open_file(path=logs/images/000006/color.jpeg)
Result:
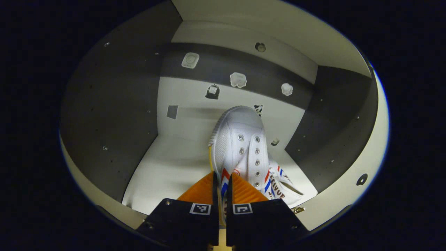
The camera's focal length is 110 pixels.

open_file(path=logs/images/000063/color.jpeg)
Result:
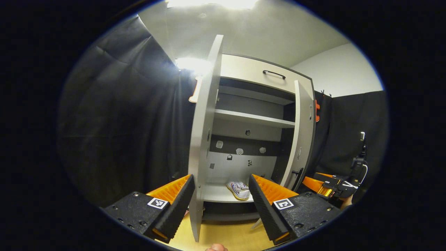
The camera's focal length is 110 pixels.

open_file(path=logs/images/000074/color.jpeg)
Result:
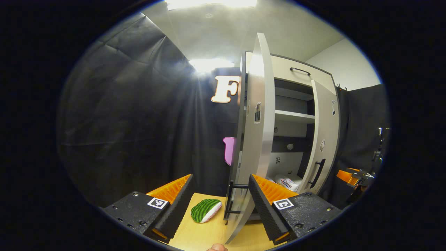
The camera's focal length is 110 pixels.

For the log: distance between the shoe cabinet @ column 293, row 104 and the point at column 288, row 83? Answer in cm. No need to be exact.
34 cm
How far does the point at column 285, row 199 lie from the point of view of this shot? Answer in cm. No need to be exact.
7 cm
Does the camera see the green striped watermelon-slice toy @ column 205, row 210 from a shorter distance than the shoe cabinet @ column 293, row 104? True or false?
True
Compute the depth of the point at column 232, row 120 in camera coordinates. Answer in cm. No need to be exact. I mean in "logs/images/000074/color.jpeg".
108 cm
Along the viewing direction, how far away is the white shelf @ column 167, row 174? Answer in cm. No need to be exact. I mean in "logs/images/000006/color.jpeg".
21 cm
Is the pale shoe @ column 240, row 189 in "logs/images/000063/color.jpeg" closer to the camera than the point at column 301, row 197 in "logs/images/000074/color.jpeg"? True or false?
False
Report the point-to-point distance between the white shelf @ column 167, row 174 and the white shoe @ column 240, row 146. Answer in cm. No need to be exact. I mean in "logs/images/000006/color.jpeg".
18 cm
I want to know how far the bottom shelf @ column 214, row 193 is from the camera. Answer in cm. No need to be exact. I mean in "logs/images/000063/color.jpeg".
51 cm
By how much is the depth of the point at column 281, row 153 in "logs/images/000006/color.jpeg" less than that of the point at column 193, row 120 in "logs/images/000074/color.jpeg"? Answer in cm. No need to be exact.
66 cm
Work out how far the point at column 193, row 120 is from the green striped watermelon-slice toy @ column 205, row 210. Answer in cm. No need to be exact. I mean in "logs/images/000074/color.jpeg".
90 cm
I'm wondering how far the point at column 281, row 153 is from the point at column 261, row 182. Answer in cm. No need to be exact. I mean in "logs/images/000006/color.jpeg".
32 cm
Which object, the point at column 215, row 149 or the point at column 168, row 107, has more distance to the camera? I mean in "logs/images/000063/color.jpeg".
The point at column 168, row 107
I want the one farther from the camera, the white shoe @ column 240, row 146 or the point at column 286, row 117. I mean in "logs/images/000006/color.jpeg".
The point at column 286, row 117
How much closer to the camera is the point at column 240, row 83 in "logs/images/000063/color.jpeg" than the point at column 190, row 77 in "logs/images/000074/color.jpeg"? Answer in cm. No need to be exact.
47 cm
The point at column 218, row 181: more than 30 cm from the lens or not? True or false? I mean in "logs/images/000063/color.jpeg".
True
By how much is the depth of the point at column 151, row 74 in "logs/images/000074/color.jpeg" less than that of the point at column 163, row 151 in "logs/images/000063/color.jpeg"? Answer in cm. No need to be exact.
52 cm
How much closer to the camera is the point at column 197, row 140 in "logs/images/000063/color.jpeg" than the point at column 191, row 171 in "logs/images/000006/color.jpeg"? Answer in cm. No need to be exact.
10 cm
